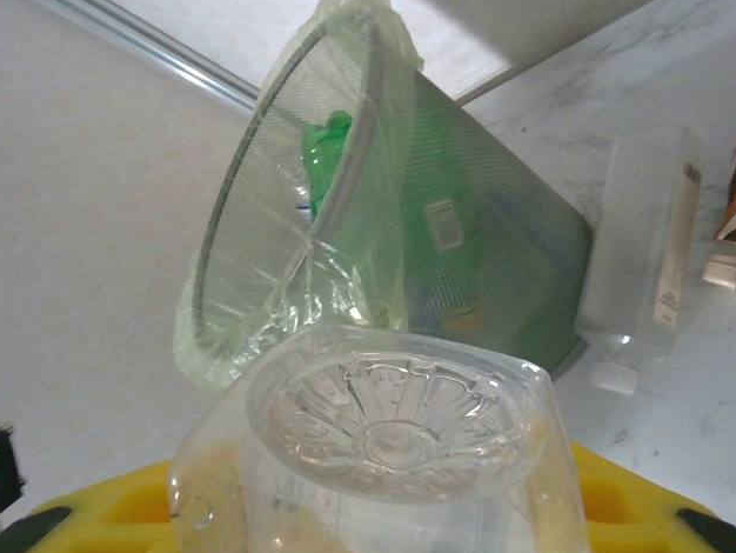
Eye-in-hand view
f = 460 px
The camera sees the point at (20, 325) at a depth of 0.564 m.
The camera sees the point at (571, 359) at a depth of 0.404 m.
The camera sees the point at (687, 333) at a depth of 0.337 m.
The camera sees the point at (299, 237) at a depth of 0.459 m.
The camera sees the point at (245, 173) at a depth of 0.453 m.
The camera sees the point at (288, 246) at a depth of 0.455 m.
